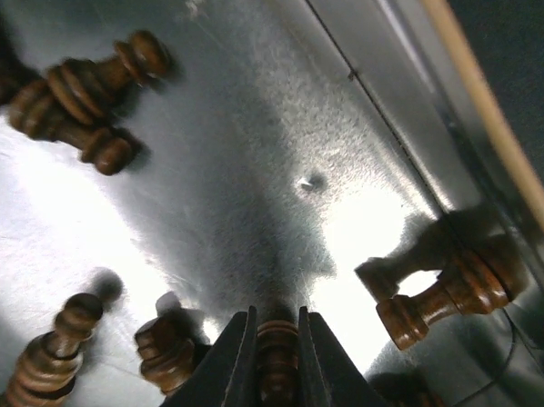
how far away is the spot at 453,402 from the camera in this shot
The depth is 12.1 centimeters.
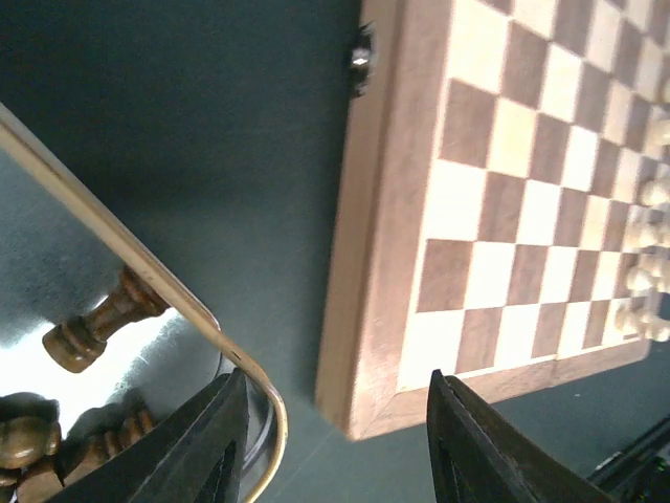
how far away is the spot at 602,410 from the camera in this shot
The depth is 34.9 centimeters.
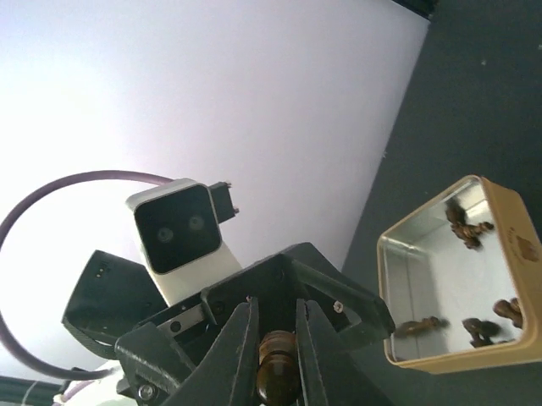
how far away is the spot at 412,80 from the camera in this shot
The depth is 66.2 centimeters.
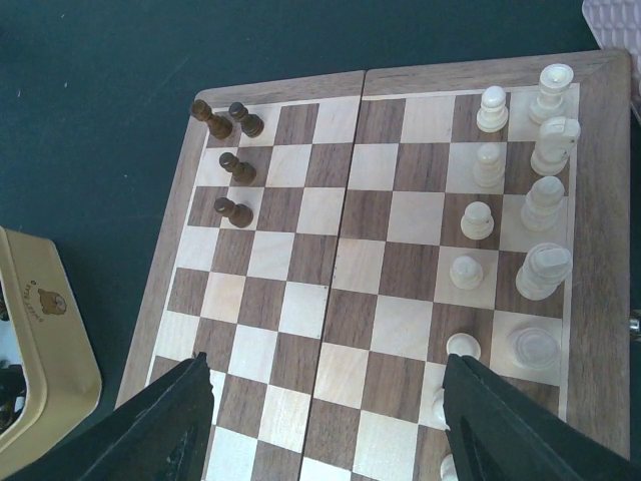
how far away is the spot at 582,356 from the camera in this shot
The depth is 17.6 centimeters.
